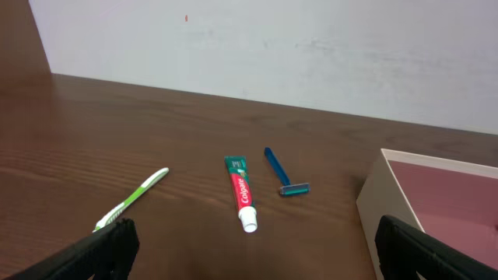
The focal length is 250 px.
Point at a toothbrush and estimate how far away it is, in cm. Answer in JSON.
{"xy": [131, 199], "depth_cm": 31.1}
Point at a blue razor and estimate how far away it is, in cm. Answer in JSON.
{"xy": [282, 172], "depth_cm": 38.2}
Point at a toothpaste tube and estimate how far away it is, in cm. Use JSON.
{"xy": [241, 193], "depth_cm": 32.6}
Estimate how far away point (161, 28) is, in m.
0.553
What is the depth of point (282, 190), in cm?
34.8
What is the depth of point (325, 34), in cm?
52.5
